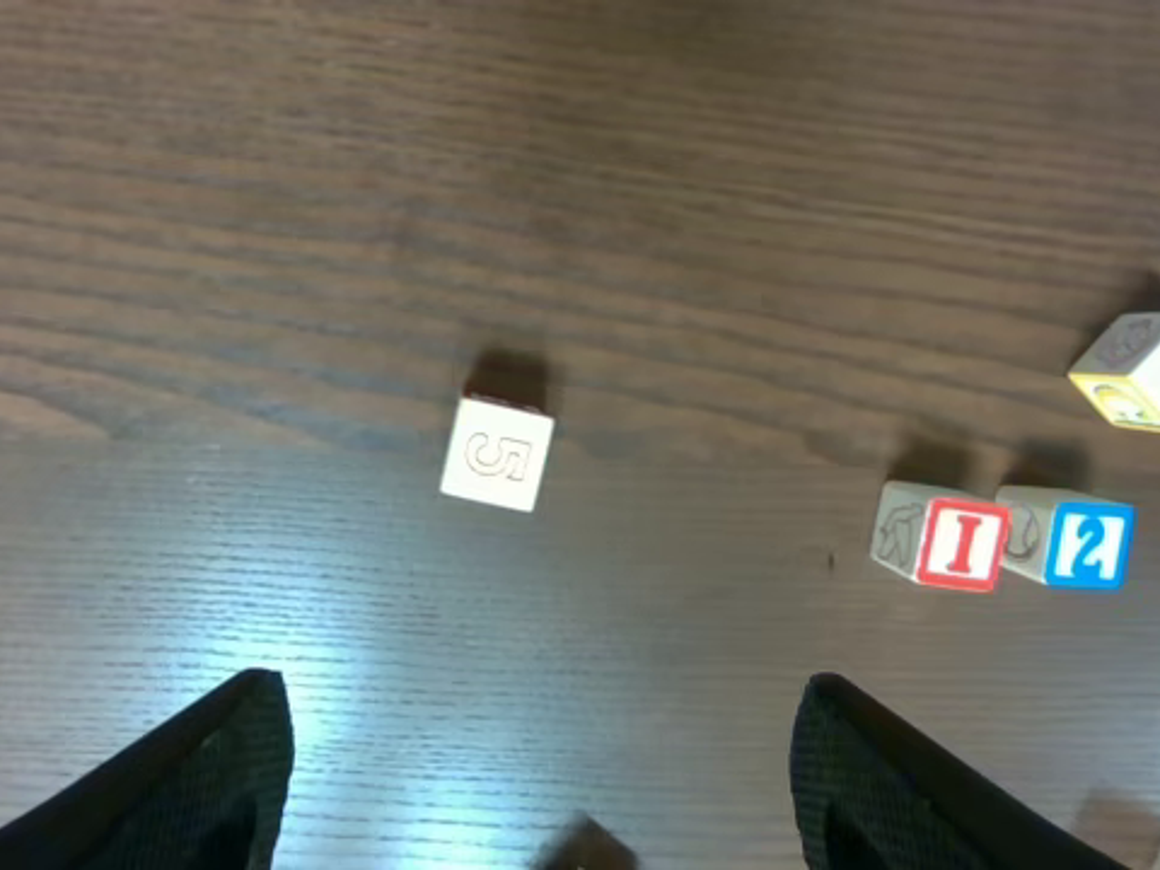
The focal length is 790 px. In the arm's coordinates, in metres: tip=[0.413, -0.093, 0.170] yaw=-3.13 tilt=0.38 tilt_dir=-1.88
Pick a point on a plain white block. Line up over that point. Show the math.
Plain white block: pixel (499, 443)
Where the gripper would land: (473, 497)
Error right in the picture ≈ 0.008 m
Error up in the picture ≈ 0.017 m
Picture right, in the arm's axes = (cos(yaw), sin(yaw)) = (cos(-3.13), sin(-3.13)) = (-1.000, -0.012)
Picture up, in the arm's axes = (-sin(yaw), cos(yaw)) = (0.012, -1.000)
Move = error right × picture right + error up × picture up = 0.008 × (-1.000, -0.012) + 0.017 × (0.012, -1.000) = (-0.008, -0.017) m
New position = tip + move = (0.413, -0.093) + (-0.008, -0.017) = (0.405, -0.110) m
Length of the move = √((-0.008)² + (-0.017)²) = 0.019 m
Lined up before the move (within 0.02 m)? 0.019 < 0.02, so yes
